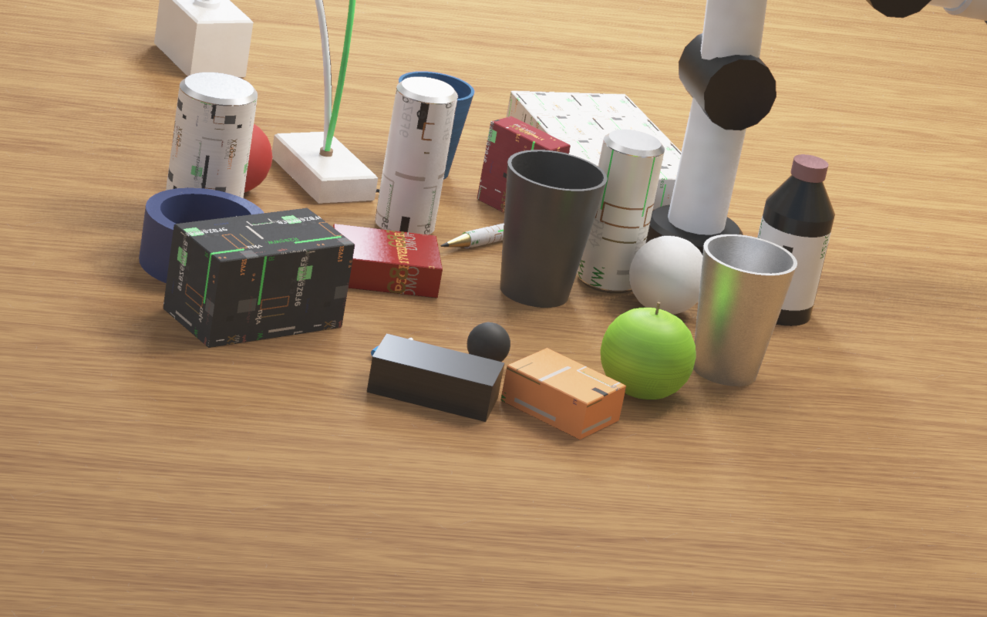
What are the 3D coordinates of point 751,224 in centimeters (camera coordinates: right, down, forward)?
(23.9, -7.8, 263.4)

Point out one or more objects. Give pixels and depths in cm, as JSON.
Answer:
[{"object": "box", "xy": [257, 276], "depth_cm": 221.1}, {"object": "can", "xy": [416, 156], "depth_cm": 243.2}]

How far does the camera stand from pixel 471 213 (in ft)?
8.356

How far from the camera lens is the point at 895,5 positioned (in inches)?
94.51

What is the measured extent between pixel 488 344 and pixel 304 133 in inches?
16.50

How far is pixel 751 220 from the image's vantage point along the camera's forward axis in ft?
8.670

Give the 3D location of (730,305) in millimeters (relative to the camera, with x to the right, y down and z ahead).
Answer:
(190, -2, 2275)

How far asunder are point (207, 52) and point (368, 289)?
1.514 feet

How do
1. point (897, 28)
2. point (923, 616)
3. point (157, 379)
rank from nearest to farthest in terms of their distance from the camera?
point (923, 616) → point (157, 379) → point (897, 28)

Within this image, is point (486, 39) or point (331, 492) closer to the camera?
point (331, 492)

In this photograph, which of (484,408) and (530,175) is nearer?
(484,408)

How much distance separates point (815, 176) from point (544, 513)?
48.4cm

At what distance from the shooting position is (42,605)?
1837mm

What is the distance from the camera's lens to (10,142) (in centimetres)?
251.6

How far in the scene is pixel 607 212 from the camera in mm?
2406

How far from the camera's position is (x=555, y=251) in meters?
2.360

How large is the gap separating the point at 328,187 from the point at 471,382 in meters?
0.392

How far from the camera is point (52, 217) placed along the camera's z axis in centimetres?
238.7
